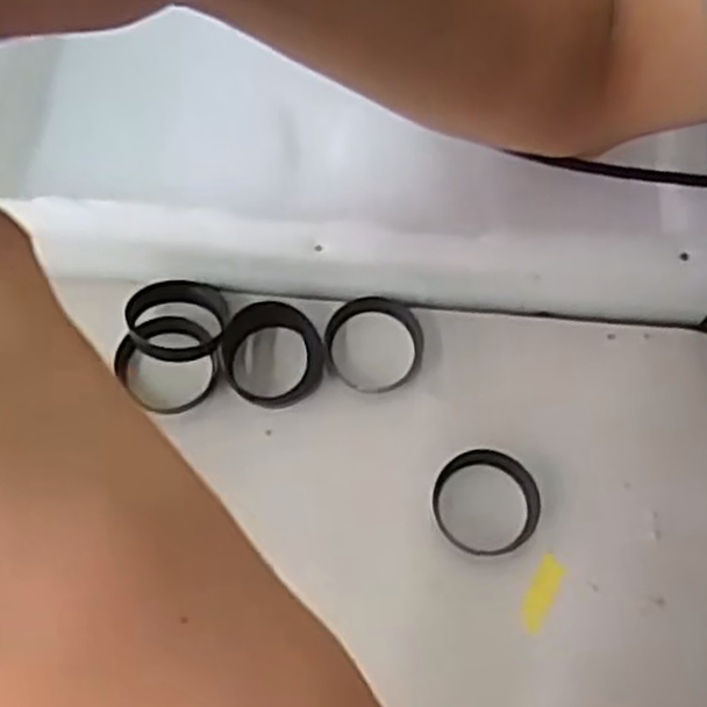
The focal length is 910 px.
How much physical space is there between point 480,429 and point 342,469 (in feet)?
0.207

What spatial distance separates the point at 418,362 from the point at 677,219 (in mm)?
130

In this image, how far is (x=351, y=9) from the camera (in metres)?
0.271

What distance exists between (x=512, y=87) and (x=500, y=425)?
5.67 inches

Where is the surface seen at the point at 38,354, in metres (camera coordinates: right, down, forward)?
(-0.055, 0.000, 0.160)

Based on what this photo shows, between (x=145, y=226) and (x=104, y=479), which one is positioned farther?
(x=145, y=226)

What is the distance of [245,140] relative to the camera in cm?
44.0

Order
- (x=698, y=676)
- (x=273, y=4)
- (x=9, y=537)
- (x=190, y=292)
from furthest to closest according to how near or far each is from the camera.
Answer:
1. (x=190, y=292)
2. (x=698, y=676)
3. (x=273, y=4)
4. (x=9, y=537)

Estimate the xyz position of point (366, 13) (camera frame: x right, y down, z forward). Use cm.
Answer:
(0.4, -10.4, 27.5)

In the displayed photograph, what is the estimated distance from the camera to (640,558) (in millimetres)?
374

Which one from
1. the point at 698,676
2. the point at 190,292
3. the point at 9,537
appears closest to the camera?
the point at 9,537

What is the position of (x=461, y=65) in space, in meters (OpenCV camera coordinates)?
(0.038, -0.101, 0.315)

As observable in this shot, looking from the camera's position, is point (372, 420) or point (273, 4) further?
point (372, 420)

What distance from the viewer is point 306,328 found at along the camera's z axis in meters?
0.403

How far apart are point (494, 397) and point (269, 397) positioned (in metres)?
0.101

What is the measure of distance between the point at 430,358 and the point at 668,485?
116 mm

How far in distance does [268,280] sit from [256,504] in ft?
0.320

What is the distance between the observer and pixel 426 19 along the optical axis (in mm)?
290

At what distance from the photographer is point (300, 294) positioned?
413 mm

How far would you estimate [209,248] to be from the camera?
38.1 cm

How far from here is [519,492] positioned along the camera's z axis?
0.381 meters

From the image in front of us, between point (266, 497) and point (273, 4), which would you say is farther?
point (266, 497)

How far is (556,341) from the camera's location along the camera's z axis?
0.413 meters
